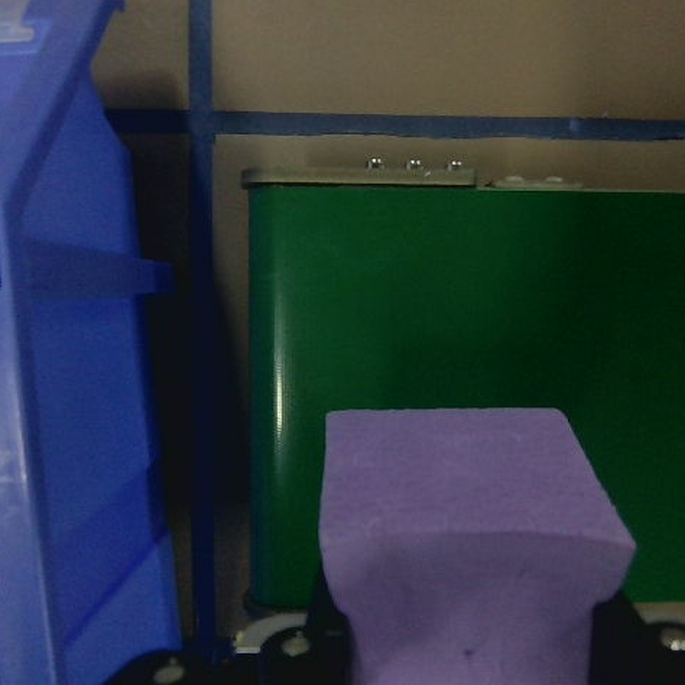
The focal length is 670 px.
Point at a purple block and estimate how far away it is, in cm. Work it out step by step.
Position in the image: (474, 536)
Endpoints: (321, 546), (633, 546)
Apparent span = 633 - 321 = 312 px
Physical span: about 5.7 cm
Depth = focal length * physical span / apparent span = 670 * 5.7 / 312 = 12.2 cm
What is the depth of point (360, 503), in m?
0.131
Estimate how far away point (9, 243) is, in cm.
15.9
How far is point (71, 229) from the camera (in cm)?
20.8
